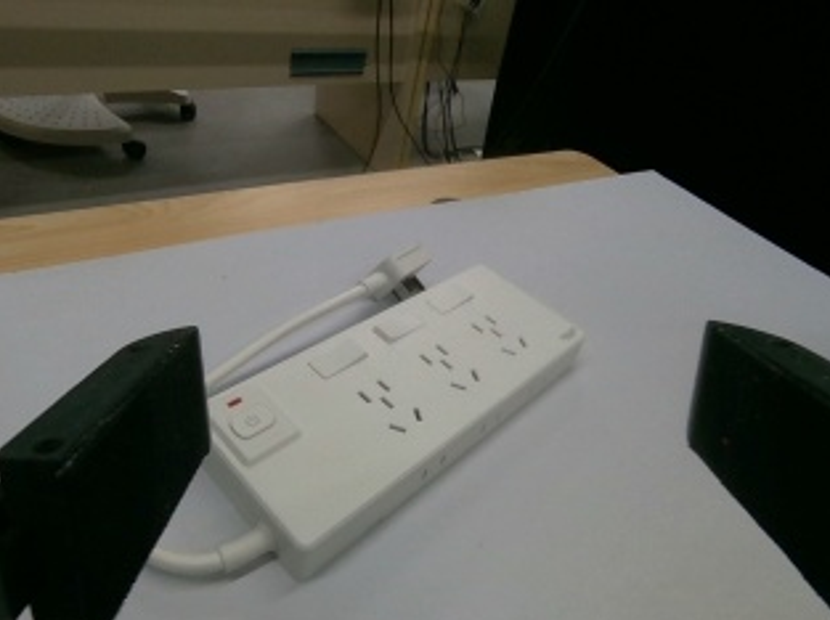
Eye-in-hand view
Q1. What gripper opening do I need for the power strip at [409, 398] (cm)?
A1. 8.6

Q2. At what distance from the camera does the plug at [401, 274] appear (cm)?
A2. 34.9

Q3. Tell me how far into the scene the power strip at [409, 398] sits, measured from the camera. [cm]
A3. 28.1

